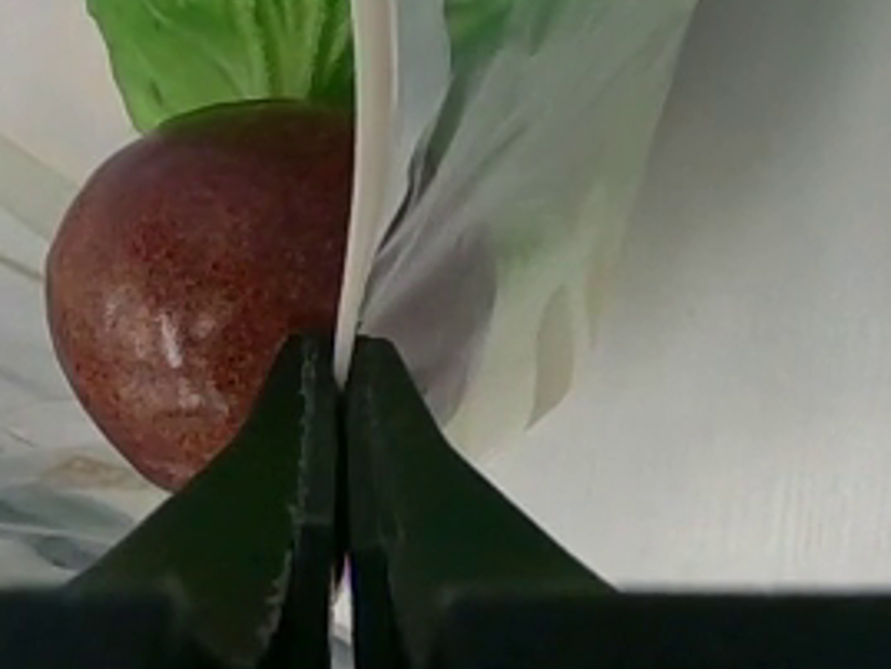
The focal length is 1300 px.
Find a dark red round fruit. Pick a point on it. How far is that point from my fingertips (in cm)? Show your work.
Where the fingertips would meet: pixel (342, 365), depth ≈ 14.9 cm
Dark red round fruit: pixel (200, 246), depth ≈ 16.0 cm
Forward = object depth − fingertip depth = 16.0 − 14.9 = 1.1 cm
Right of the fingertips ≈ -1.8 cm
Down from the fingertips ≈ -1.3 cm
Total distance = √(forward² + right² + down²) = √(1.1² + (-1.8)² + (-1.3)²) = 2.5 cm
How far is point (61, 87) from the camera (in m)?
0.493
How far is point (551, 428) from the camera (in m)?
0.354
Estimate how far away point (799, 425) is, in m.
0.306
